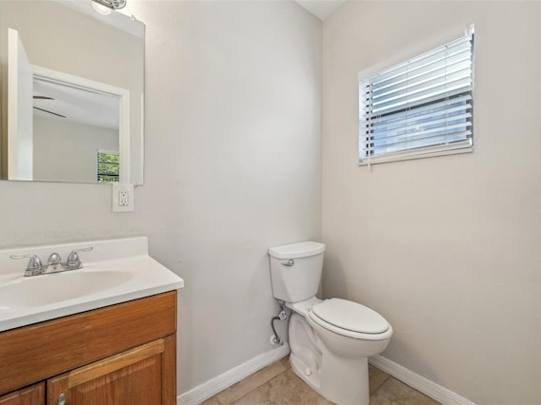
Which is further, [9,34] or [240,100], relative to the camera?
[240,100]

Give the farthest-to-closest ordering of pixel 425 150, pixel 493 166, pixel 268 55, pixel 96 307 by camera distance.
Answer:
pixel 268 55 → pixel 425 150 → pixel 493 166 → pixel 96 307

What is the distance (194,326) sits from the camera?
134 cm

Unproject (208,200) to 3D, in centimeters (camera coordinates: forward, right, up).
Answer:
(138, -34, 1)

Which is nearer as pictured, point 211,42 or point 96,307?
point 96,307

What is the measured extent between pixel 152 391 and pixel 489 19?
2088 millimetres

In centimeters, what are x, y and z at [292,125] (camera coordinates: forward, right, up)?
(177, 17, 56)

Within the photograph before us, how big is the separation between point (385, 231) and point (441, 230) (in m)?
0.32

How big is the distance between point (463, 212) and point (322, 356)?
43.4 inches

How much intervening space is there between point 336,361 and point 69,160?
1.61 metres

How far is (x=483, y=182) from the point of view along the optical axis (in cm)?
117

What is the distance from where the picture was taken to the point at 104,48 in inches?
43.9

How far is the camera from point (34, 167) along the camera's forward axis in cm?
99

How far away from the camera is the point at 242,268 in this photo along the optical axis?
152 cm

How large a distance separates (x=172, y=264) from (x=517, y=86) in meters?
1.83

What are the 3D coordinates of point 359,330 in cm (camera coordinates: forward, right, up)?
(118, 44, -63)

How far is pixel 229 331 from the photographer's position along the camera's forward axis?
4.80 feet

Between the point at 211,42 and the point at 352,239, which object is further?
the point at 352,239

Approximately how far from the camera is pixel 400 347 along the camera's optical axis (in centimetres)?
149

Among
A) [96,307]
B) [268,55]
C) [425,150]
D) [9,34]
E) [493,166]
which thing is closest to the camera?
[96,307]

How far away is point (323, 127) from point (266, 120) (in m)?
0.57

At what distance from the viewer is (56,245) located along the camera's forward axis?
1.00 metres

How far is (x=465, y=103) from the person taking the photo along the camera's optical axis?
1.24 m
